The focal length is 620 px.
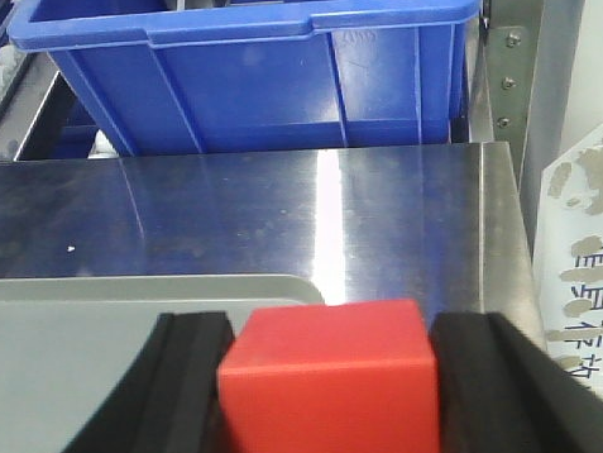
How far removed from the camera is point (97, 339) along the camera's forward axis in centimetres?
44.3

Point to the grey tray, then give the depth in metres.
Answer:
(76, 347), 0.442 metres

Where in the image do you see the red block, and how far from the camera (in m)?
[330, 404], 0.100 m

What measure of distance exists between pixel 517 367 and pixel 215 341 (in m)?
0.05

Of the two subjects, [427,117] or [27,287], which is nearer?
[27,287]

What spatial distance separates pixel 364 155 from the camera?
536mm

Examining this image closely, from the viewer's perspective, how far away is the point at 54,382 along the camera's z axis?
1.399 feet

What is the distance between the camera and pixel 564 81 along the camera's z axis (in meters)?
0.74

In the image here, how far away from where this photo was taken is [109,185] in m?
0.56

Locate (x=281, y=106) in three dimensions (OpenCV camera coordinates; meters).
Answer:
(-0.017, -0.102, 0.534)

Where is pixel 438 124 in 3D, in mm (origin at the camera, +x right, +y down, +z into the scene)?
(118, -88, 535)

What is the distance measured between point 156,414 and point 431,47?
42.3cm

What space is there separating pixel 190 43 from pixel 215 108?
0.09m

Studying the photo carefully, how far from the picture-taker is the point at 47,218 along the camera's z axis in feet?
1.79

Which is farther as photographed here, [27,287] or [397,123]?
[397,123]

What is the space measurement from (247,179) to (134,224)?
0.10 metres

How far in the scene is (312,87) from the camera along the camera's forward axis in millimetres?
510

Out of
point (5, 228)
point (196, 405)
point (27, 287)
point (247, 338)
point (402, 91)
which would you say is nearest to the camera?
point (196, 405)

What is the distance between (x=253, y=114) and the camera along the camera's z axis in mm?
546

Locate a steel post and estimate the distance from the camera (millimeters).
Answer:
[511,18], 597 millimeters
